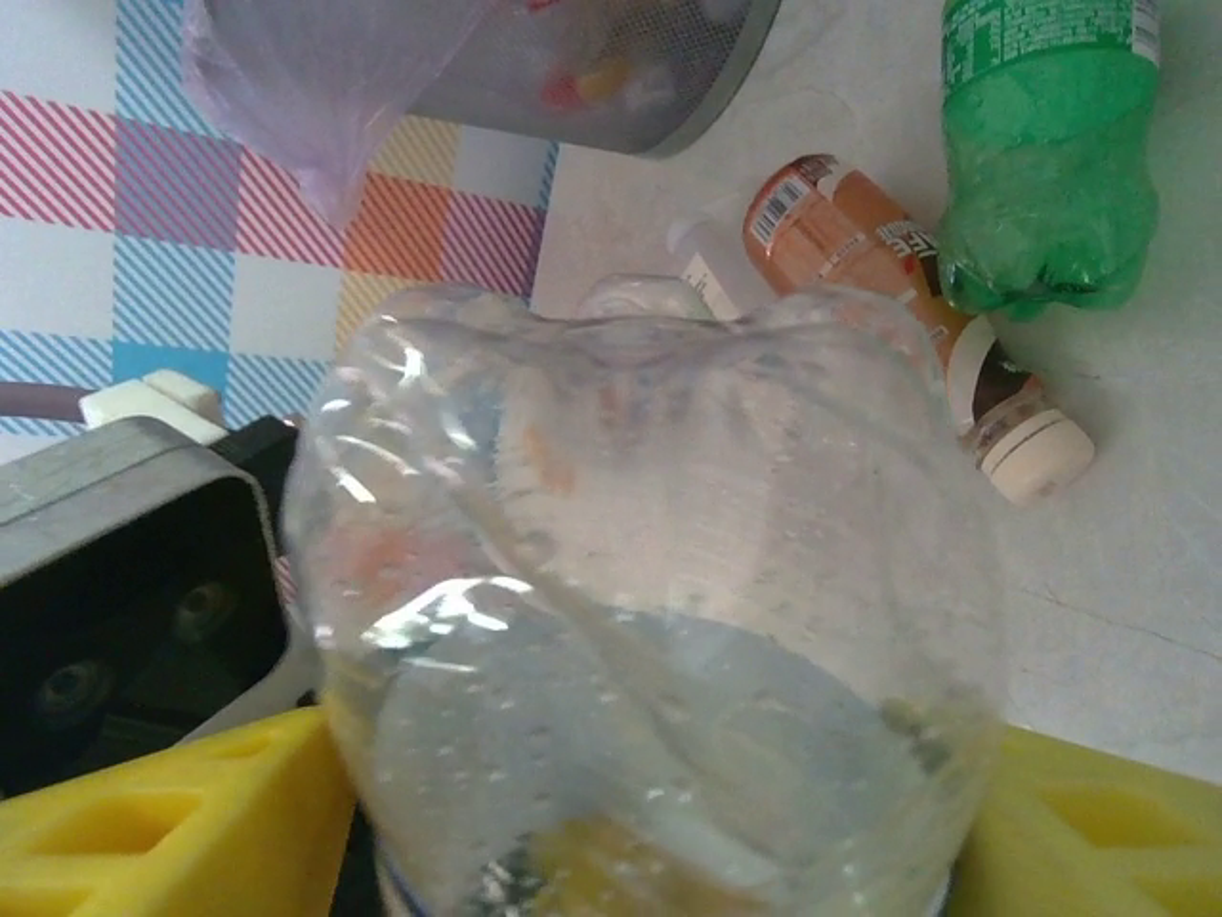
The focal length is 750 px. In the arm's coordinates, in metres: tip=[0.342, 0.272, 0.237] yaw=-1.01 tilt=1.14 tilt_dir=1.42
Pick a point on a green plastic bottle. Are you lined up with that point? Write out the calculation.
Green plastic bottle: pixel (1051, 81)
Going straight down, the gripper lands: right of the picture
Gap right in the picture: about -0.018 m
Gap up in the picture: about 0.167 m
Picture right, in the arm's axes = (cos(yaw), sin(yaw)) = (cos(-1.01), sin(-1.01)) = (0.532, -0.847)
Picture up, in the arm's axes = (-sin(yaw), cos(yaw)) = (0.847, 0.532)
Move = gap right * picture right + gap up * picture up = -0.018 * (0.532, -0.847) + 0.167 * (0.847, 0.532) = (0.132, 0.104) m
Target = tip + move = (0.342, 0.272) + (0.132, 0.104) = (0.474, 0.376) m
Distance to move = sqrt(0.132^2 + 0.104^2) = 0.168 m
Lined up (within 0.02 m)? 0.168 >= 0.02, so no
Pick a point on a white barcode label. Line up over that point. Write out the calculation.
White barcode label: pixel (791, 191)
Going straight down, the gripper lands: right of the picture
Gap right in the picture: about -0.119 m
Gap up in the picture: about 0.181 m
Picture right, in the arm's axes = (cos(yaw), sin(yaw)) = (cos(-1.01), sin(-1.01)) = (0.532, -0.847)
Picture up, in the arm's axes = (-sin(yaw), cos(yaw)) = (0.847, 0.532)
Move = gap right * picture right + gap up * picture up = -0.119 * (0.532, -0.847) + 0.181 * (0.847, 0.532) = (0.090, 0.197) m
Target = tip + move = (0.342, 0.272) + (0.090, 0.197) = (0.432, 0.469) m
Distance to move = sqrt(0.090^2 + 0.197^2) = 0.217 m
Lined up before moving (within 0.02 m)? 0.217 >= 0.02, so no
